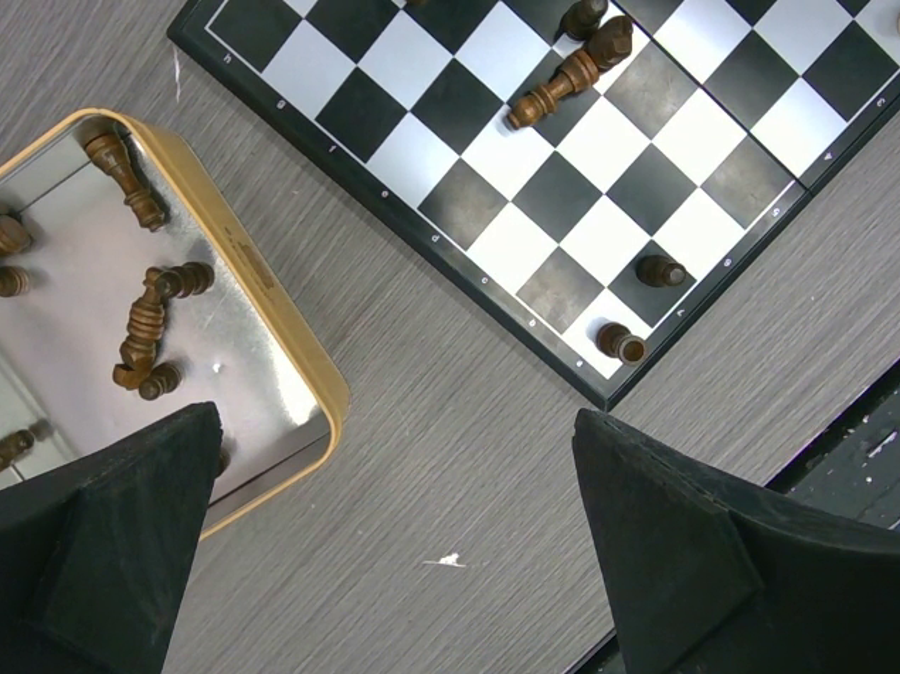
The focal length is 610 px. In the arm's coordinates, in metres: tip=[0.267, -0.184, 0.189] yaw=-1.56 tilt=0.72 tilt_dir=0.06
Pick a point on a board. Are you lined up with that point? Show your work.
Board: at (678, 159)
Spot straight below the gripper: (411, 326)
Offset right in the image ≈ 0.126 m
Offset up in the image ≈ 0.082 m
Image right, in the arm's axes = (cos(yaw), sin(yaw)) = (cos(-1.56), sin(-1.56)) = (0.011, -1.000)
Image up, in the arm's axes = (-sin(yaw), cos(yaw)) = (1.000, 0.011)
Move = offset right × image right + offset up × image up = 0.126 × (0.011, -1.000) + 0.082 × (1.000, 0.011) = (0.083, -0.125) m
Target = tip + move = (0.267, -0.184) + (0.083, -0.125) = (0.350, -0.309) m
Distance to move = √(0.083² + (-0.125)²) = 0.150 m
Lined up (within 0.02 m)? 0.150 ≥ 0.02, so no
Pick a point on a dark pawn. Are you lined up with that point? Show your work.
Dark pawn: at (662, 272)
Spot straight below the gripper: (411, 326)
Offset right in the image ≈ 0.115 m
Offset up in the image ≈ 0.030 m
Image right, in the arm's axes = (cos(yaw), sin(yaw)) = (cos(-1.56), sin(-1.56)) = (0.011, -1.000)
Image up, in the arm's axes = (-sin(yaw), cos(yaw)) = (1.000, 0.011)
Move = offset right × image right + offset up × image up = 0.115 × (0.011, -1.000) + 0.030 × (1.000, 0.011) = (0.031, -0.115) m
Target = tip + move = (0.267, -0.184) + (0.031, -0.115) = (0.298, -0.299) m
Distance to move = √(0.031² + (-0.115)²) = 0.119 m
Lined up (within 0.02 m)? 0.119 ≥ 0.02, so no
